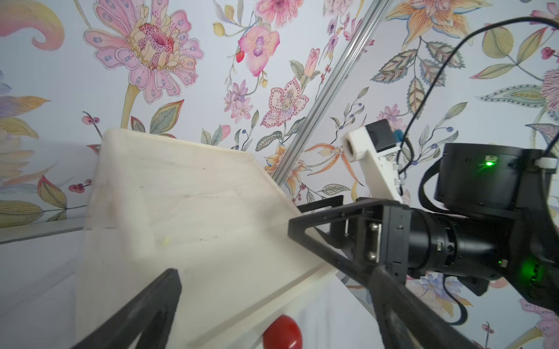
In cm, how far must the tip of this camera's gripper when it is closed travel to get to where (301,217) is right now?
7.6

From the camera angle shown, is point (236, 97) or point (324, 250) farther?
point (236, 97)

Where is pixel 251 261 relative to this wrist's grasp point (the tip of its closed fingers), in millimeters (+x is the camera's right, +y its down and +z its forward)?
(-23, 29, 87)

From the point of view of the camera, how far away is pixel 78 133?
29.2 cm

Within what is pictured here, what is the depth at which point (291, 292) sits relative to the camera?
6.27 inches

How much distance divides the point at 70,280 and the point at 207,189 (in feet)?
0.748

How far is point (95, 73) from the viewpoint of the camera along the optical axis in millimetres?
270

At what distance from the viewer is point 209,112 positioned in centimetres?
42.7

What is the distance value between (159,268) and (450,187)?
0.262 m

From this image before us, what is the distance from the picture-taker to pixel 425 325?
0.064 metres

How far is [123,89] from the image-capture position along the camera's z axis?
301 millimetres

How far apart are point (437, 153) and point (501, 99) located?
15.6cm

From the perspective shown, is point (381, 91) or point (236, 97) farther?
point (381, 91)

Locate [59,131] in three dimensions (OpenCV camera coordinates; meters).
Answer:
(-0.308, -0.051, 0.276)

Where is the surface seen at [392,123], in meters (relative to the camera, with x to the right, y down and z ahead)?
(0.329, -0.124, 0.558)

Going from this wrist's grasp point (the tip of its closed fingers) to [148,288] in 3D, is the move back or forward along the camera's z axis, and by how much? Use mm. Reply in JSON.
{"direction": "back", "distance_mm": 17}

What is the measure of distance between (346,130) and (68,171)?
2.135ft

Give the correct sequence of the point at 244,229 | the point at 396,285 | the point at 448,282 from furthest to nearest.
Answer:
1. the point at 448,282
2. the point at 244,229
3. the point at 396,285

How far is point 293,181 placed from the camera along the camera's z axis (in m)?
0.738

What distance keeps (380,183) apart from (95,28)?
38.4 centimetres

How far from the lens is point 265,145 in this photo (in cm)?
61.8

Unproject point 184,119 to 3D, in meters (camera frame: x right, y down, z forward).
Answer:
(-0.187, -0.096, 0.396)

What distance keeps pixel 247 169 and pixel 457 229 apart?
0.259 m

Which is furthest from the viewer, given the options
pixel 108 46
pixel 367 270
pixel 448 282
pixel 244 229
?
pixel 448 282

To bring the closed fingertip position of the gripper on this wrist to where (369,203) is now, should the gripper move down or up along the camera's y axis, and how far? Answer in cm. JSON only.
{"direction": "up", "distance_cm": 2.6}

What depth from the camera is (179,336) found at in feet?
0.352

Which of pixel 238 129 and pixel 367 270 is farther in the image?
pixel 238 129
